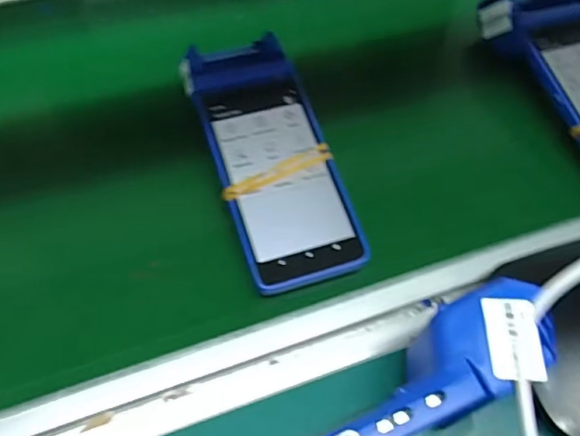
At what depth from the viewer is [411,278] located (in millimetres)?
378

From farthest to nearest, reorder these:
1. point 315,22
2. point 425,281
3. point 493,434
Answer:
point 315,22, point 425,281, point 493,434

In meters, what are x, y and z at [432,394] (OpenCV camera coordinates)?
(0.066, 0.082, 0.255)

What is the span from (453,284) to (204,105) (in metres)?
0.221

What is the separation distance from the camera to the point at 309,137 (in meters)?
0.403

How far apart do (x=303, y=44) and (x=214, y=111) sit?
409 millimetres

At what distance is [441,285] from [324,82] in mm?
506

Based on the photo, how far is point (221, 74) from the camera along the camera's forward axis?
0.422 metres

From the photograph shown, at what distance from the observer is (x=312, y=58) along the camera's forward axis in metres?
0.783

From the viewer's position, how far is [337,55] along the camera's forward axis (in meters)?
0.794

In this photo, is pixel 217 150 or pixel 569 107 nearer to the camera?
pixel 217 150

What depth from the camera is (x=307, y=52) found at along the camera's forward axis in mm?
779

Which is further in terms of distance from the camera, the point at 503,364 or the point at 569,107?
the point at 569,107

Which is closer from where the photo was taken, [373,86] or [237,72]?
[237,72]

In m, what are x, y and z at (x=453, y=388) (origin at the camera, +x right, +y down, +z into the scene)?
(0.076, 0.079, 0.254)

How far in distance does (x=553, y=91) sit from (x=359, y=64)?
0.395m

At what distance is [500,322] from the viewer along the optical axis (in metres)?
0.270

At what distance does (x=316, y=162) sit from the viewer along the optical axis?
392 mm

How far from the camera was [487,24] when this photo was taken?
0.504m

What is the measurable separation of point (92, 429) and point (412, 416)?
0.197 meters

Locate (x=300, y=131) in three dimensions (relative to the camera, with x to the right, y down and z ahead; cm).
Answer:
(0.7, -6.4, 40.5)

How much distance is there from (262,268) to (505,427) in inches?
6.78

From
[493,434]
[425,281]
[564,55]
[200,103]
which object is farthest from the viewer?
[564,55]
